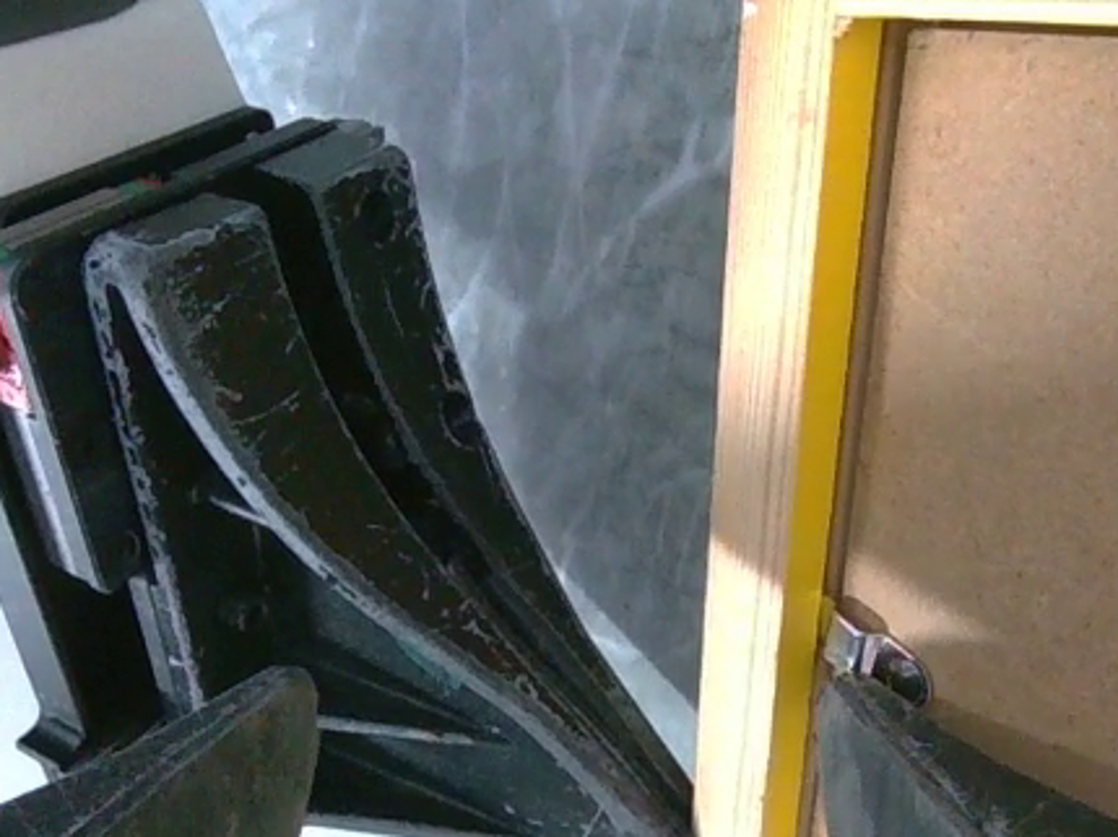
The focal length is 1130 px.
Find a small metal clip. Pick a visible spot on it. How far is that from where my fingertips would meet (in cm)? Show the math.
Where the fingertips would meet: at (567, 690), depth ~ 14.9 cm
Small metal clip: at (861, 651), depth ~ 14.6 cm
Forward = object depth - fingertip depth = 14.6 - 14.9 = -0.3 cm
Right of the fingertips ~ 3.8 cm
Down from the fingertips ~ -0.5 cm
Straight-line distance = sqrt(forward**2 + right**2 + down**2) = sqrt((-0.3)**2 + 3.8**2 + (-0.5)**2) = 3.8 cm
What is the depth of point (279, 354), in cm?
14.7
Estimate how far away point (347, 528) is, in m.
0.153
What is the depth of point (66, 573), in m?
0.162
